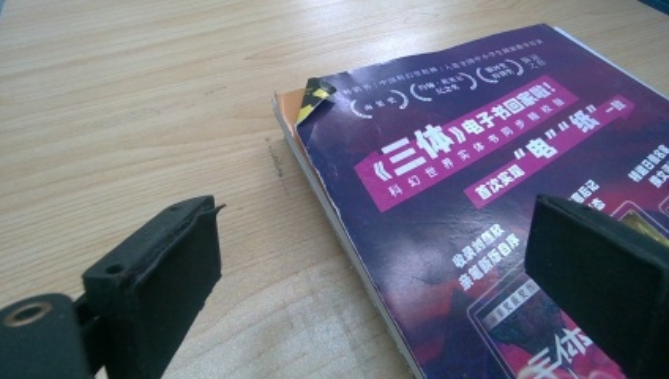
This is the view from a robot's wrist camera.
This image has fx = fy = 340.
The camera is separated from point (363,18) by 27.0 cm.
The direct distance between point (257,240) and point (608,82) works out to 19.3 cm.
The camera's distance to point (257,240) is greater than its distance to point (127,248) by 9.1 cm.
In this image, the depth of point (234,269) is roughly 14.9 cm.
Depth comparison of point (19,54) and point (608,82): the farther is point (19,54).
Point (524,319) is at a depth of 10.6 cm.
